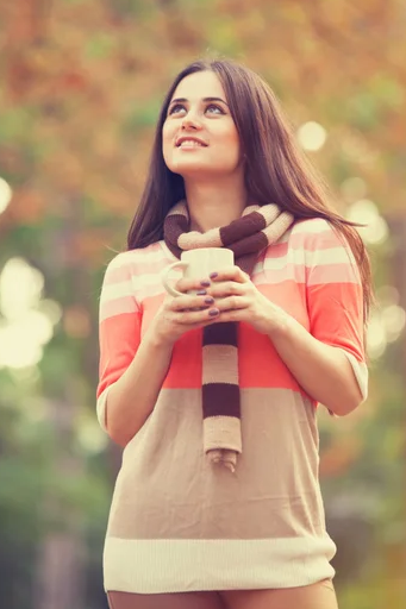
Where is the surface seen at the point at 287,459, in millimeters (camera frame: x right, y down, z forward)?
(177, 326, 5042)

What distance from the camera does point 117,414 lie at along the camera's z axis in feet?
17.2

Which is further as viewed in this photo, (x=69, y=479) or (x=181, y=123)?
(x=69, y=479)

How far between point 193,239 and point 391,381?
4147 centimetres

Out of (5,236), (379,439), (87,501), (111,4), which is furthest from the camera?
(379,439)

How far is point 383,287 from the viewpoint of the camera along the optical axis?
36.2 metres

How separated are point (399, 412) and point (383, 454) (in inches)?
581

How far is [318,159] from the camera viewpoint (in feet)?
67.8

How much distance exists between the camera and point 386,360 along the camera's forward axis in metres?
49.5

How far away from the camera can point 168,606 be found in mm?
5023

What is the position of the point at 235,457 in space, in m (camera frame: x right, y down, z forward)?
(0.07, 0.32, 4.98)

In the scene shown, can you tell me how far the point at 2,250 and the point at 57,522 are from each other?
12221mm

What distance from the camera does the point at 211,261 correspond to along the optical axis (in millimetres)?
4950

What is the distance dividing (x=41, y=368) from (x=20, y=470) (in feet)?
12.5

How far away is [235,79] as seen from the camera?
18.6ft

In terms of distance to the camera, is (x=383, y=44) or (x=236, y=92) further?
(x=383, y=44)

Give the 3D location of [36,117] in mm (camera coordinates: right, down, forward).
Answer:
(-1386, -1559, 19991)

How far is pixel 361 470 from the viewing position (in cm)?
6428

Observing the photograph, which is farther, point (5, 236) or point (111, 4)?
point (5, 236)

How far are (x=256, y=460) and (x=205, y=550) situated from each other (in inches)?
8.5

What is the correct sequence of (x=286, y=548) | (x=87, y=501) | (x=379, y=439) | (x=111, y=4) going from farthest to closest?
(x=379, y=439) > (x=87, y=501) > (x=111, y=4) > (x=286, y=548)

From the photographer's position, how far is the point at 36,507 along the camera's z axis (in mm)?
33111

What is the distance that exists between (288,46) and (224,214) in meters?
13.8
